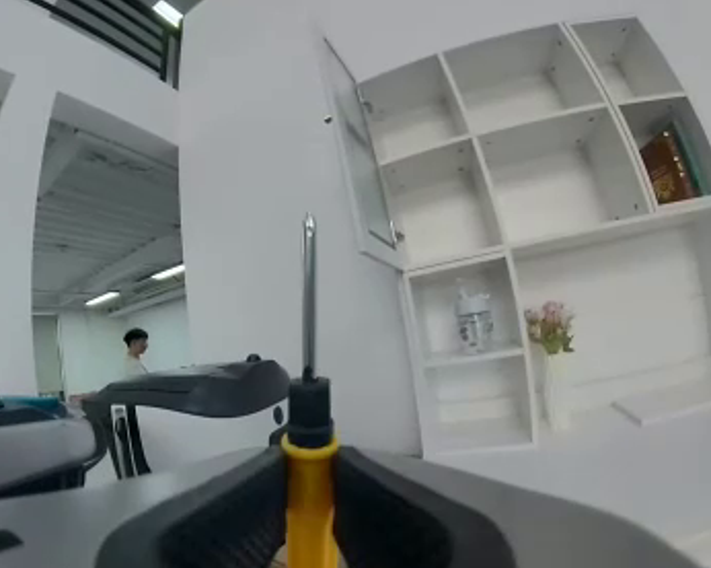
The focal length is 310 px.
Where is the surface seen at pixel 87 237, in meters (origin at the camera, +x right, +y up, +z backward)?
(-2.982, 0.543, -2.698)

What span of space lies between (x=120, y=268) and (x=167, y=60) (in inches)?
123.65

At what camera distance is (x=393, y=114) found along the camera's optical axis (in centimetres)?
111.4

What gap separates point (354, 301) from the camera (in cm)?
113.0

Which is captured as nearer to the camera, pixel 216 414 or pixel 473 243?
pixel 216 414

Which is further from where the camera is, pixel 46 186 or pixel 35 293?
pixel 35 293

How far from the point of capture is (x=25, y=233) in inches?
29.87

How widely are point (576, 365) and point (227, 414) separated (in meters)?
1.002

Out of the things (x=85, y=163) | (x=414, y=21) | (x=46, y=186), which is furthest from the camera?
(x=85, y=163)

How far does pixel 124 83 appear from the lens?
127.9 cm

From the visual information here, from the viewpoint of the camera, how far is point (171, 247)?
3.445 meters

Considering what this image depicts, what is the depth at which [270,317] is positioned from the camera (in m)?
1.260

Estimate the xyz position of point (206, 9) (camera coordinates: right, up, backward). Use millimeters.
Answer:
(-1027, 2065, -1692)

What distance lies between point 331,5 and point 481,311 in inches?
64.09

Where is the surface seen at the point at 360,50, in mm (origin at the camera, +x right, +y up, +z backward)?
(51, 1039, -1207)

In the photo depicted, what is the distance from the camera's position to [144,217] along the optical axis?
8.896 ft

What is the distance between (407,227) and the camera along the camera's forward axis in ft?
3.526

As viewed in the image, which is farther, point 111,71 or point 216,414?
point 111,71

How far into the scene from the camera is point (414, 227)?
3.497 feet

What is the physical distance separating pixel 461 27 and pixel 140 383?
1707 mm

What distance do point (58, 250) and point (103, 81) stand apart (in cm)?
281.8

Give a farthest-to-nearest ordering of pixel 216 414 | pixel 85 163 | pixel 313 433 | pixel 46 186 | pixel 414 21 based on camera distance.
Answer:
pixel 85 163, pixel 46 186, pixel 414 21, pixel 216 414, pixel 313 433

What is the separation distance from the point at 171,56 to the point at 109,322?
205.49 inches
